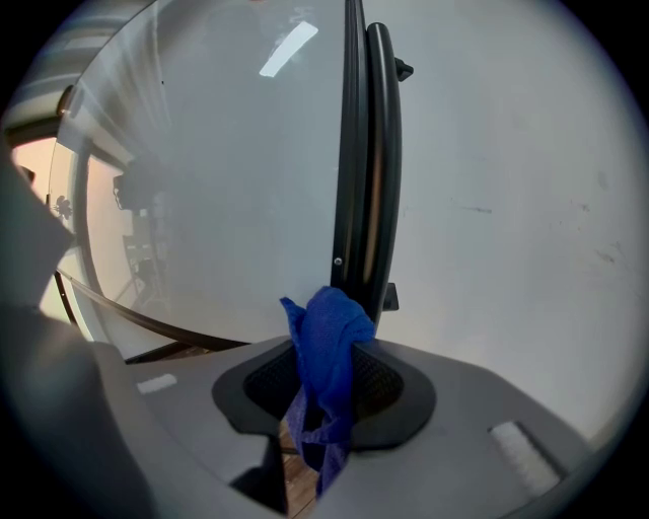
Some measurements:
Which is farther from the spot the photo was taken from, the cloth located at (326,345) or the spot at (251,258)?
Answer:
spot at (251,258)
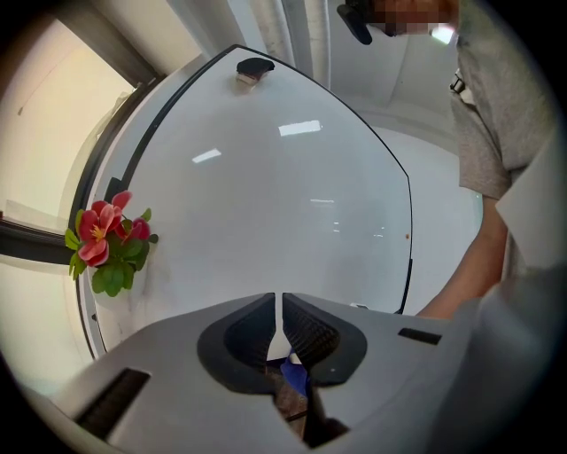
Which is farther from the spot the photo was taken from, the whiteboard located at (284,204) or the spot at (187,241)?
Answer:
whiteboard located at (284,204)
